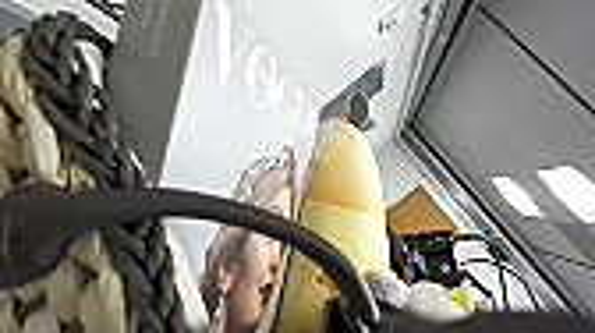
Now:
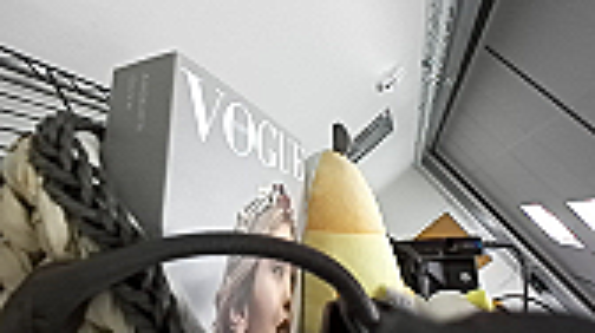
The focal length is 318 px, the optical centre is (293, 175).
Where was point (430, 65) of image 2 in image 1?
[429, 14]
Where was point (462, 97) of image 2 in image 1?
[448, 65]
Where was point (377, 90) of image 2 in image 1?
[377, 30]
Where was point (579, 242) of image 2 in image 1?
[541, 213]
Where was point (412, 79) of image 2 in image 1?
[410, 28]
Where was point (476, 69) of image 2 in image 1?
[468, 28]
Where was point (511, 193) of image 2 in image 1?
[484, 165]
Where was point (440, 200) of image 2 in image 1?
[416, 173]
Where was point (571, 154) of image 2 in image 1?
[548, 120]
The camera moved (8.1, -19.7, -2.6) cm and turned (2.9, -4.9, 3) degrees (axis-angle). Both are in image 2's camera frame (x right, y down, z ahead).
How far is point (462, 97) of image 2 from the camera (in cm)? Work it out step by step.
In image 1: (448, 65)
Lens distortion: small
Corrected for the turn = (448, 65) rotated by (-2.9, 4.9, -3) degrees = (474, 69)
Shift in y = 69 - 97 = -28 px
Pixels from centre = 69 - 175 = -106 px
Depth = (focal length * move down - pixels from centre * move ahead) / shift = (318 * (-19.7) - (-106) * (-2.6)) / (-28) = (-6264.6 - 275.6) / (-28) = -6540.2 / (-28) = 233.6 cm
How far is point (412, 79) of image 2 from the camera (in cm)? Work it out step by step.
In image 1: (410, 28)
Lens distortion: small
Corrected for the turn = (410, 28) rotated by (-2.9, 4.9, -3) degrees = (431, 36)
Shift in y = 36 - 79 = -43 px
Pixels from centre = 36 - 175 = -139 px
Depth = (focal length * move down - pixels from centre * move ahead) / shift = (318 * (-19.7) - (-139) * (-2.6)) / (-43) = (-6264.6 - 361.4) / (-43) = -6626 / (-43) = 154.1 cm
